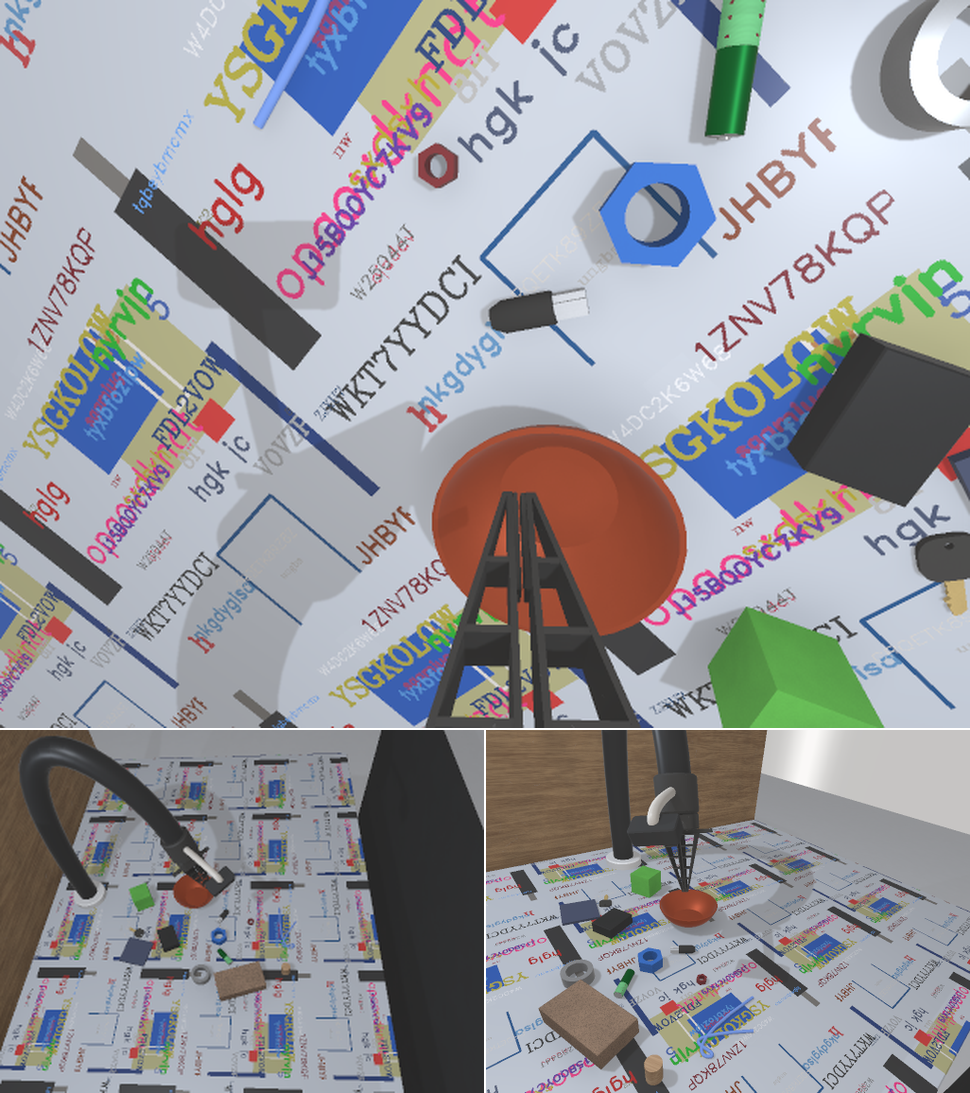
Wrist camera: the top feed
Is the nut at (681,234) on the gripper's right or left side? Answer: right
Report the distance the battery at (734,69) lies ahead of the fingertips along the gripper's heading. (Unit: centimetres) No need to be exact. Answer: about 11 centimetres
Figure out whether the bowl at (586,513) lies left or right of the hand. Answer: right
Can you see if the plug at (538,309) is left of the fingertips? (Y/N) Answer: N
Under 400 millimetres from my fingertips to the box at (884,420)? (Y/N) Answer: Y
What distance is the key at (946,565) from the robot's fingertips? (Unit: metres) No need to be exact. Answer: about 0.24 metres
